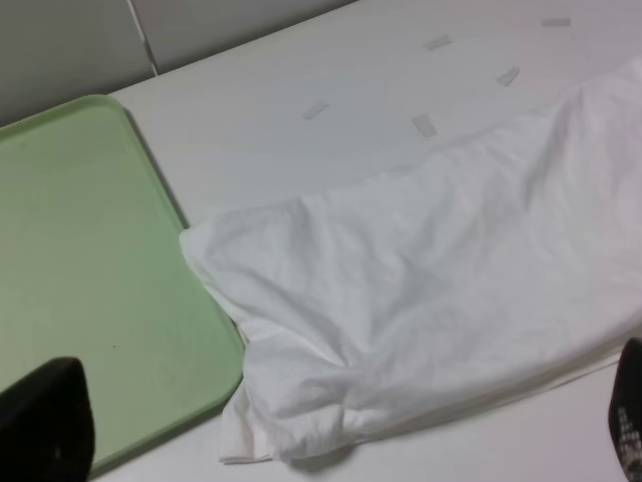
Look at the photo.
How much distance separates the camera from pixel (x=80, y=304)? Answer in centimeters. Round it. 50cm or so.
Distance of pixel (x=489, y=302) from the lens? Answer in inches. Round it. Roughly 18in from the viewpoint.
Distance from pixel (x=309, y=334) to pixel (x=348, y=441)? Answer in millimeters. The distance is about 73mm.
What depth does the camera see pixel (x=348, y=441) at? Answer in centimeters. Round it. The depth is 41cm.
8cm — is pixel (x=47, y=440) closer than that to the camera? nope
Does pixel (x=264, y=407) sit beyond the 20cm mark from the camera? yep
